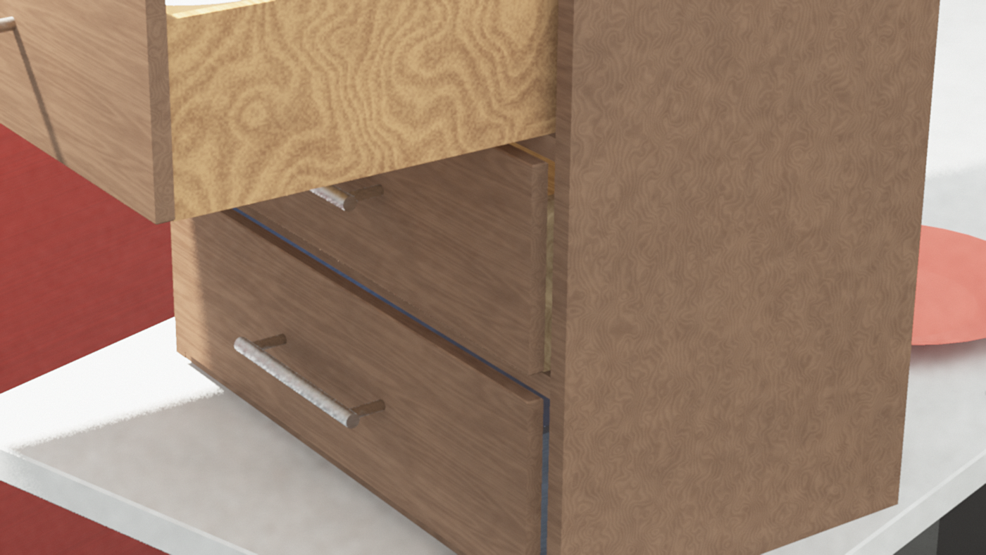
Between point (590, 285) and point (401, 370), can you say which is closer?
point (590, 285)

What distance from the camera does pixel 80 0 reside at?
1357 millimetres

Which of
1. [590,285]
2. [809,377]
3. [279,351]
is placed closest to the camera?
[590,285]

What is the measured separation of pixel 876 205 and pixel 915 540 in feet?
6.264

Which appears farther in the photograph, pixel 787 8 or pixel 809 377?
pixel 809 377

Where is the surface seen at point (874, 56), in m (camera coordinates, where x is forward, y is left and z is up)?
(1.591, -0.244, 0.141)

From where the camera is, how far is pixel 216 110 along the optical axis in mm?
1342

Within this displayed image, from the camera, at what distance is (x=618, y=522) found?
159.5cm

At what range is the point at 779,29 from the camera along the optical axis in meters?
1.534

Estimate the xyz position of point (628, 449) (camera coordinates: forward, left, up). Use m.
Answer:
(1.578, -0.086, -0.109)

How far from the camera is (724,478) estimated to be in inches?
64.55

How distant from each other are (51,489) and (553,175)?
17.10 inches

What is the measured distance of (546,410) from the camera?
1.846 metres

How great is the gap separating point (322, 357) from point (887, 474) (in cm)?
40.4

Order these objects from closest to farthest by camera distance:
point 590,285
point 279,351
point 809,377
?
1. point 590,285
2. point 809,377
3. point 279,351

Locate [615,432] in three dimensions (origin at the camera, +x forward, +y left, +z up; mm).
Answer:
(1566, -77, -98)

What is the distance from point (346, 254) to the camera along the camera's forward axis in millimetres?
1692

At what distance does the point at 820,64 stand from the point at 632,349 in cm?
21.6

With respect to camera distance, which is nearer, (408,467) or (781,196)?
(781,196)

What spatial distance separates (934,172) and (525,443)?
925mm

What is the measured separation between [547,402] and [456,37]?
49.8 centimetres

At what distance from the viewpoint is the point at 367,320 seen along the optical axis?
5.540ft

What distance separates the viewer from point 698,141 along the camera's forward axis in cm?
152.5
